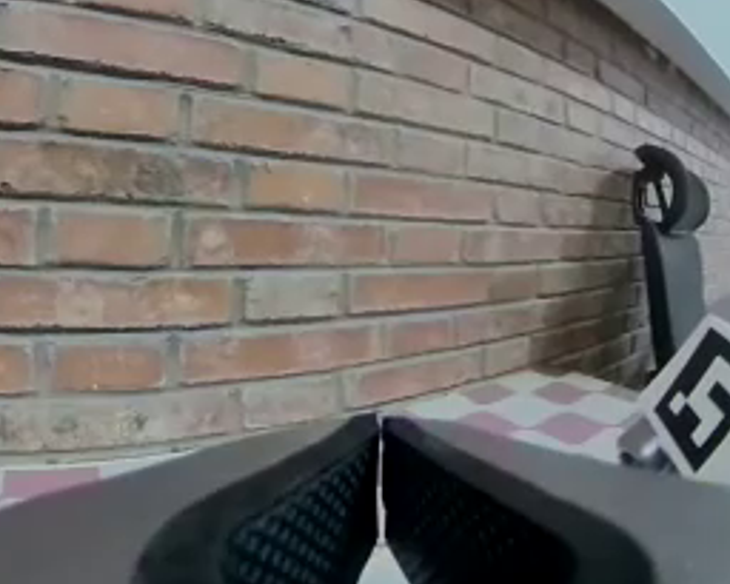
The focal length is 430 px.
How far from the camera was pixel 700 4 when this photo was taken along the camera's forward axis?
705 millimetres

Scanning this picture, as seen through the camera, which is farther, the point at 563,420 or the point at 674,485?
the point at 563,420

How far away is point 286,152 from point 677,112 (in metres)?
1.155

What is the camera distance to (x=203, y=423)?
17.43 inches

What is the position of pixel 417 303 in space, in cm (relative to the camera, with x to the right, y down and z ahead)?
(6.9, 1.6, 56.5)

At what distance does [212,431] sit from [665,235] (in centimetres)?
75.4

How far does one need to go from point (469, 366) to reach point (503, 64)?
1.525 ft

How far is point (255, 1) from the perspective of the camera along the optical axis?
37.6 centimetres

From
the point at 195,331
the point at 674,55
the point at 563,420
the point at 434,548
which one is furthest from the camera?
the point at 674,55

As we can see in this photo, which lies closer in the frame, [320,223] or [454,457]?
[454,457]

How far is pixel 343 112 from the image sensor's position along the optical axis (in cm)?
45.6

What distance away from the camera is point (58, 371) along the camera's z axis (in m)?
0.358

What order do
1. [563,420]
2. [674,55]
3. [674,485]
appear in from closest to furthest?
[674,485] → [563,420] → [674,55]

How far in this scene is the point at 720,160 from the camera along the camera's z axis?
1.250 meters

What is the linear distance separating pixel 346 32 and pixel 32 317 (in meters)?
0.440

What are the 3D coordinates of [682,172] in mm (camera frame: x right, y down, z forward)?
(563, -191, 633)

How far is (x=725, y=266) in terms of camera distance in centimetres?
141.9

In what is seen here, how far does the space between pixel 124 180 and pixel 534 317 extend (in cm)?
63.7

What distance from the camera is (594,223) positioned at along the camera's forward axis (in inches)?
30.57

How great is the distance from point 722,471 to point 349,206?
0.416 metres

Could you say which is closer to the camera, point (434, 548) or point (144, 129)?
point (434, 548)

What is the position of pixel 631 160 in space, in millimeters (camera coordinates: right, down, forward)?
(601, -276, 839)

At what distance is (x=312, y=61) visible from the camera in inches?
16.68
